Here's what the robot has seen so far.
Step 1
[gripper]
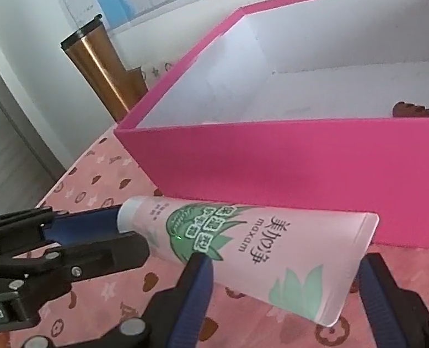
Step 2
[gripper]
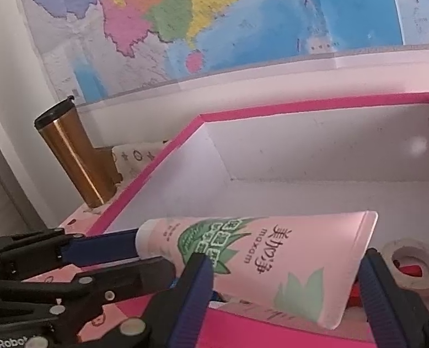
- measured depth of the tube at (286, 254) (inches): 4.9
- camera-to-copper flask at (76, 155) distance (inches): 22.4
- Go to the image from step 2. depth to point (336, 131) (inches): 13.3
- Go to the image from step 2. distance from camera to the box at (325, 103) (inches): 12.8
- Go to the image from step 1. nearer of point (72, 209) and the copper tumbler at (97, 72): point (72, 209)
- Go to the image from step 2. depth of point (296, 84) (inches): 15.0
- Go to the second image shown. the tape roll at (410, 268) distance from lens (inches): 8.9
